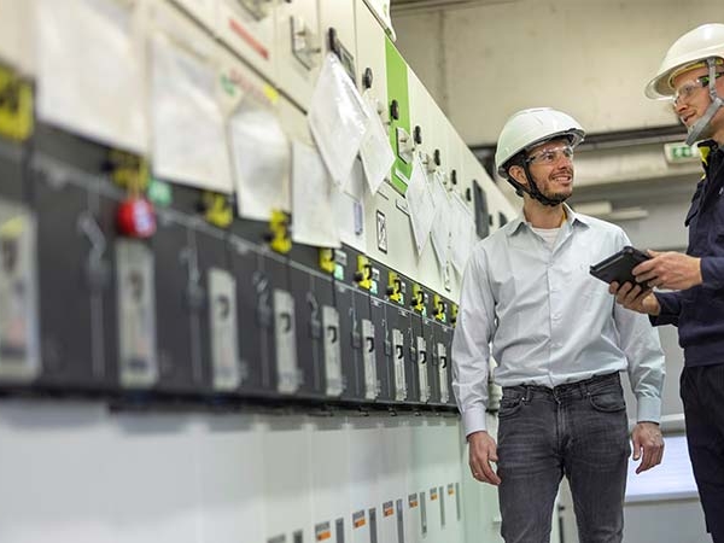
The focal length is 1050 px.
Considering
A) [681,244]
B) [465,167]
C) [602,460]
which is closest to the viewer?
[602,460]

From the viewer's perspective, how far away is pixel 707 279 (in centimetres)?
244

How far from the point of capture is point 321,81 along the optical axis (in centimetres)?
243

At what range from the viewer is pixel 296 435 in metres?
2.22

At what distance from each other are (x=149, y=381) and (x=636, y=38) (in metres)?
5.89

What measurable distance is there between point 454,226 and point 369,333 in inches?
66.7

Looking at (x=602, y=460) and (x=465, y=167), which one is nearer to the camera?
(x=602, y=460)

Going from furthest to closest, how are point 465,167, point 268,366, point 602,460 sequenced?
point 465,167
point 602,460
point 268,366

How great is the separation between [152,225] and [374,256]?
148cm

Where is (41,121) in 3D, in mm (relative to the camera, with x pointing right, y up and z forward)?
(-393, 184, 1294)

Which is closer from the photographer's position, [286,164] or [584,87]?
[286,164]

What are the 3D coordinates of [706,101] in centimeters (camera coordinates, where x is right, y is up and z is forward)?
(91, 45, 275)

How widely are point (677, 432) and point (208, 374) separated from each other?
561cm

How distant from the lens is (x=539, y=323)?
9.61 ft

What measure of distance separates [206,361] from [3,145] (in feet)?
1.88

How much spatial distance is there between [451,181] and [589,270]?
5.69 ft

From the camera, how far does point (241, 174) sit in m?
1.87

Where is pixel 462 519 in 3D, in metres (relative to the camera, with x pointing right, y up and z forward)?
(0.40, -0.99, 4.15)

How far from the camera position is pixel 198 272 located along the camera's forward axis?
5.47 ft

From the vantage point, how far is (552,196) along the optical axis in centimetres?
300

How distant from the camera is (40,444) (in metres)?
1.29

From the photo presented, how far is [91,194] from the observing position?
1381 mm

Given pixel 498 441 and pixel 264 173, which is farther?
pixel 498 441
